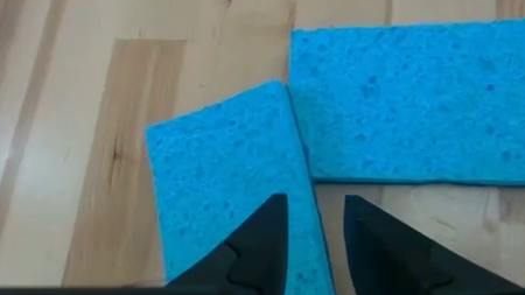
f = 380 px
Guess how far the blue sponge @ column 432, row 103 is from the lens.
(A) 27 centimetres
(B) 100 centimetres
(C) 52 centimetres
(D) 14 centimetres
D
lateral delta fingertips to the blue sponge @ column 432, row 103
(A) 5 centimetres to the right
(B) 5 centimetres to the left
A
